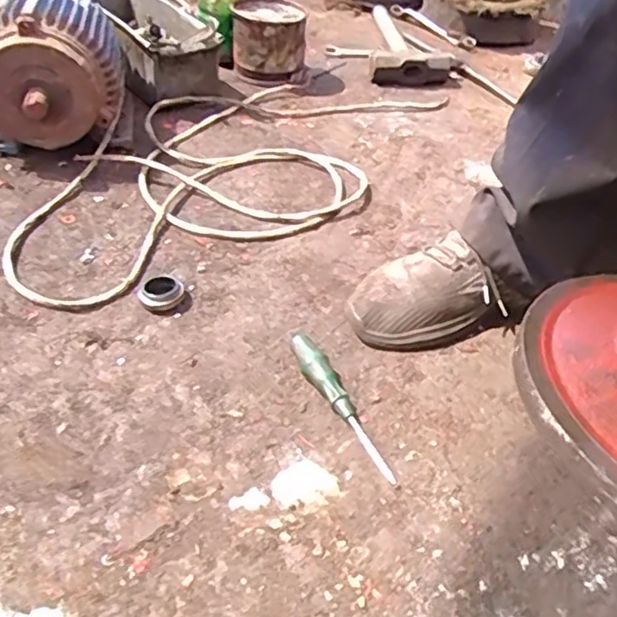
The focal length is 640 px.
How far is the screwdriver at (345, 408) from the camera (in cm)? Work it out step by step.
Edge pixels: (297, 333), (393, 486)
Actual span across the view: about 15.4 cm
Span in pixels = sqrt((393 - 297)^2 + (486 - 333)^2) = 181 px
Depth = focal length * actual span / span in pixels = 640 * 15.4 / 181 = 54.5 cm
